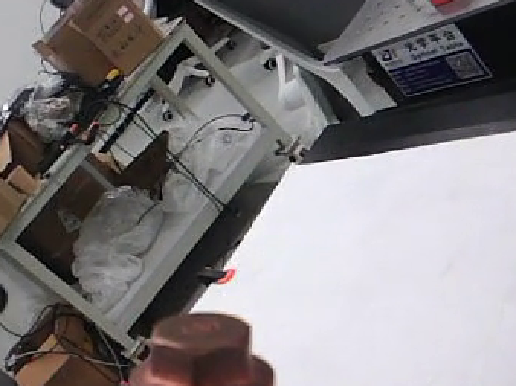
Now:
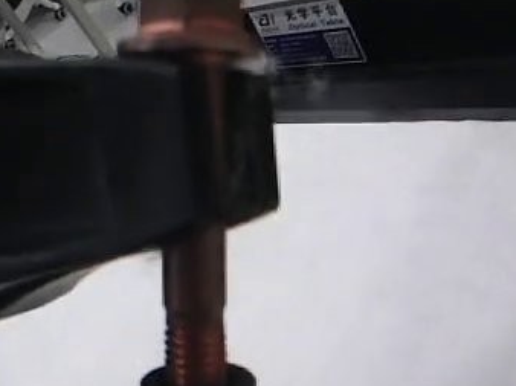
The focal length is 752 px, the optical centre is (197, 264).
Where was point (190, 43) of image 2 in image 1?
moved
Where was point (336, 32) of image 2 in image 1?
[458, 55]
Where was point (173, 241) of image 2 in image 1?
moved
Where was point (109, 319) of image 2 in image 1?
[264, 347]
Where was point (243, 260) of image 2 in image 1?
[382, 278]
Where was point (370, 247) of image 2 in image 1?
[500, 251]
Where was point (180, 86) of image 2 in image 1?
moved
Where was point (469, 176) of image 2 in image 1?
out of view
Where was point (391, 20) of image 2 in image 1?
[509, 34]
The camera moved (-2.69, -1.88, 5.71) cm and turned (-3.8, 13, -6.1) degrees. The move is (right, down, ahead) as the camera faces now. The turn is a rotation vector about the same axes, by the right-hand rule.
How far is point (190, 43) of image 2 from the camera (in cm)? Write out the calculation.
Same point in image 1: it moved, so can't triangulate
Depth ~ 9.8 cm
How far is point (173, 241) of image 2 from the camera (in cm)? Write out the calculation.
Same point in image 1: it moved, so can't triangulate
Depth ~ 10.4 cm
